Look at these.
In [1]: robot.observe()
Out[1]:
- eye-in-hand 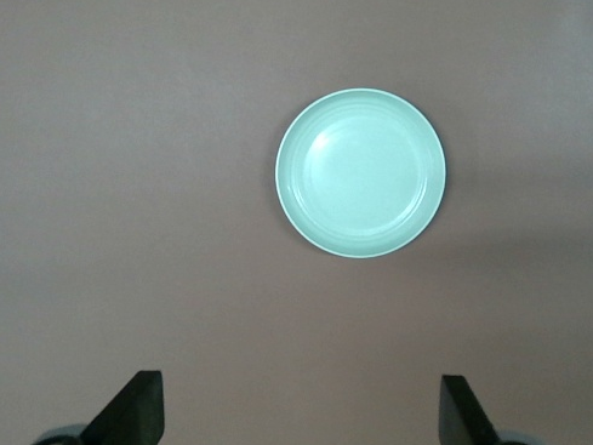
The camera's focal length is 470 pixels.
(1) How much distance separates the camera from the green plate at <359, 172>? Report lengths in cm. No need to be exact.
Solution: Looks like 57 cm.
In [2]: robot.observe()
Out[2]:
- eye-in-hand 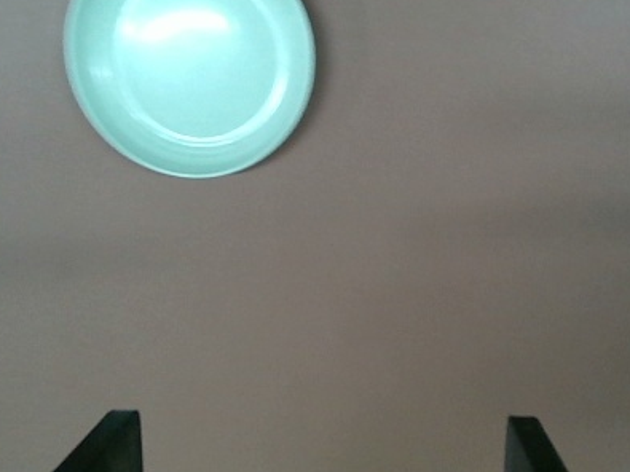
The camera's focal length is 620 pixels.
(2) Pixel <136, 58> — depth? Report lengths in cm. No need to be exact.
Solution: 53 cm, roughly.
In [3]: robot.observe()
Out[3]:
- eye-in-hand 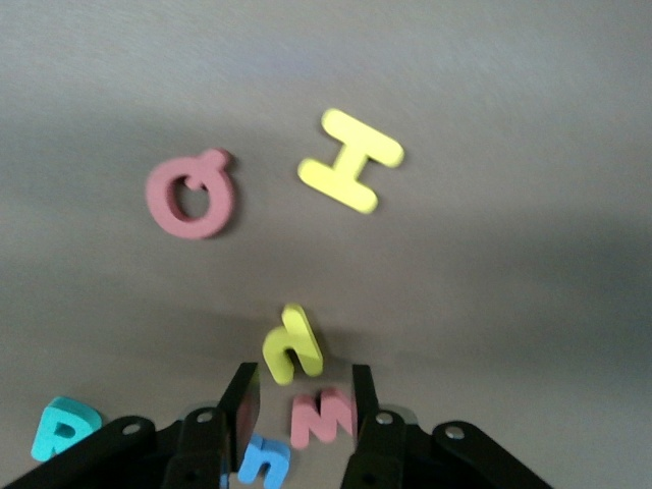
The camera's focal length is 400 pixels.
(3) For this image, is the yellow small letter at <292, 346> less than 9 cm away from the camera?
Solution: no
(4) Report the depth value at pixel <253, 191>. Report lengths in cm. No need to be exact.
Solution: 16 cm or so.
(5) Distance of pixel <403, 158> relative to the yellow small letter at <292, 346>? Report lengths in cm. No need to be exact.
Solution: About 9 cm apart.
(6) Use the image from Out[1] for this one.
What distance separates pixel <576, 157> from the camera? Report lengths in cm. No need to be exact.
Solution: Around 54 cm.
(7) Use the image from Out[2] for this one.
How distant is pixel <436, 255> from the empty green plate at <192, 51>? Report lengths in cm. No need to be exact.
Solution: 28 cm
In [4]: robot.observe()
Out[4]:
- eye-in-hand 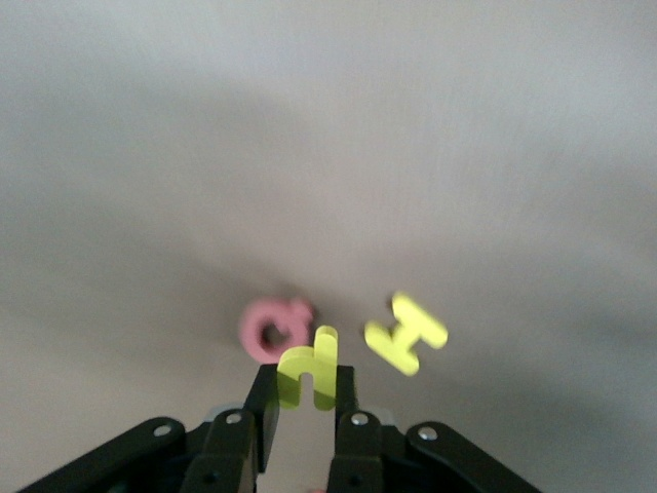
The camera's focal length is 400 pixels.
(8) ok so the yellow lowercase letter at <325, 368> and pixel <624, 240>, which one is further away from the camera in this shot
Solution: pixel <624, 240>
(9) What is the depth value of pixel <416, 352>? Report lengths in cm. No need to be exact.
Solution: The depth is 20 cm.
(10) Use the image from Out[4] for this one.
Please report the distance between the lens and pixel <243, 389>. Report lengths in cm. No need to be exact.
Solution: The camera is 21 cm from pixel <243, 389>.
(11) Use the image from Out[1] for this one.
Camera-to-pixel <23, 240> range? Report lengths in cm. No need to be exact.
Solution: It's roughly 63 cm from the lens.
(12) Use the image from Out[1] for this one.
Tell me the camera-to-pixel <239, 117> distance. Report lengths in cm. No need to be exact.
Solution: Depth: 58 cm.
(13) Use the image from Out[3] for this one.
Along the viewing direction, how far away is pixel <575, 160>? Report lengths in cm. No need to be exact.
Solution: It's roughly 15 cm from the lens.
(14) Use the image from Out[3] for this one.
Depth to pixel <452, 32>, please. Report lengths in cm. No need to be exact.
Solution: That's 14 cm.
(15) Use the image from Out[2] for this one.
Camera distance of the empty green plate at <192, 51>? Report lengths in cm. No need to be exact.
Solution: Around 52 cm.
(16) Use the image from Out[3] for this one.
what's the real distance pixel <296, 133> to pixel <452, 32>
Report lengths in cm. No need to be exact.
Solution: My estimate is 7 cm.
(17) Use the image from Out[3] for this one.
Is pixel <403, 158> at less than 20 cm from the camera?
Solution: yes
